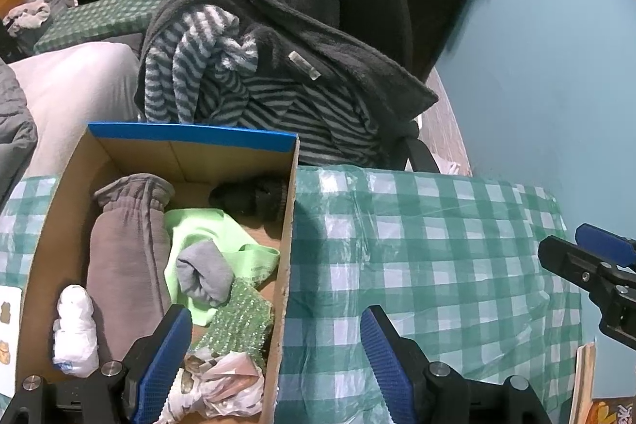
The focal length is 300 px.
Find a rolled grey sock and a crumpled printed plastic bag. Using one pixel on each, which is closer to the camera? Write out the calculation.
Rolled grey sock: pixel (204, 270), depth ≈ 27.6 cm
Crumpled printed plastic bag: pixel (223, 384), depth ≈ 24.2 cm
Comparison: 24.2 < 27.6
Closer to the camera: crumpled printed plastic bag
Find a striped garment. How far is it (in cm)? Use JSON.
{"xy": [228, 89], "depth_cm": 47.7}
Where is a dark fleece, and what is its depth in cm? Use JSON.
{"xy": [277, 1], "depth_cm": 34.6}
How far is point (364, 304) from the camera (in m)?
0.314
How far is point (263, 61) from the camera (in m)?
0.403
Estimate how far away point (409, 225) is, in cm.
35.0
